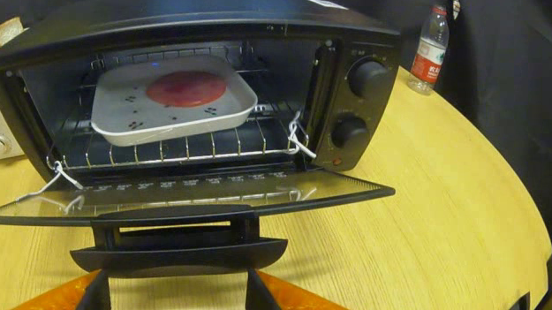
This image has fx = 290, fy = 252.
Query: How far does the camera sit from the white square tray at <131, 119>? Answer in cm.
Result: 21.1 cm
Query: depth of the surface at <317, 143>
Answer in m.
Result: 0.244 m
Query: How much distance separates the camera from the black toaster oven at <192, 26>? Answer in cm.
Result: 13.7 cm
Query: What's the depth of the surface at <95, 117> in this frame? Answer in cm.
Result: 20.2 cm
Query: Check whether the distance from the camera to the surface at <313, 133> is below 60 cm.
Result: Yes
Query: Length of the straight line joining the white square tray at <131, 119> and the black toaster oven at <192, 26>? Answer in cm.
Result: 11.7 cm
